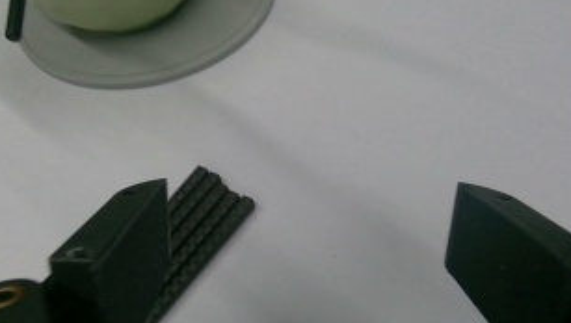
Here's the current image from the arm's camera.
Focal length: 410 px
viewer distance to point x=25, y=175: 185mm
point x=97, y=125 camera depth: 200mm
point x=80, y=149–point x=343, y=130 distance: 127mm
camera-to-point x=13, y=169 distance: 187mm
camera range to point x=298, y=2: 246mm
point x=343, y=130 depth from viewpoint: 195mm
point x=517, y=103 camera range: 202mm
